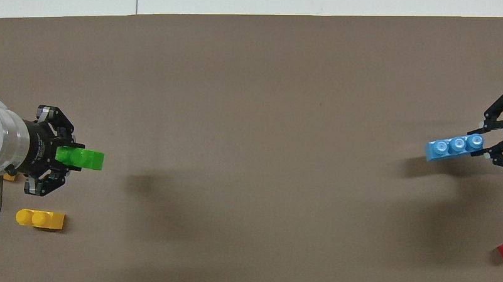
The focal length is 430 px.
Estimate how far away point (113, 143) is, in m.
0.870
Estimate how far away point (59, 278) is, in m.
0.838
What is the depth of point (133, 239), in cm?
84.4
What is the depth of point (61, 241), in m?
0.842
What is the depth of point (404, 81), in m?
0.883
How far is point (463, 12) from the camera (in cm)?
90.1
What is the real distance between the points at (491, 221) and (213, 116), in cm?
59.7
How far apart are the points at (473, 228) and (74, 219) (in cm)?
78.7
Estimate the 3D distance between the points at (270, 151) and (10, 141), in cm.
45.0
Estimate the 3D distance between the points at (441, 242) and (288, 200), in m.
0.312
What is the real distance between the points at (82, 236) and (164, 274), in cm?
17.9
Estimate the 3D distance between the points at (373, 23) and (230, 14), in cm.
29.9
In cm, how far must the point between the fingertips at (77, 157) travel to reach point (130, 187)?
13.5
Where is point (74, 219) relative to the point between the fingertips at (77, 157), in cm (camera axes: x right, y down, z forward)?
-6.9, 11.1, 11.3
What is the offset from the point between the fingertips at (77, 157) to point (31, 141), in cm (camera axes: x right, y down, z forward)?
3.5, -0.5, -17.3
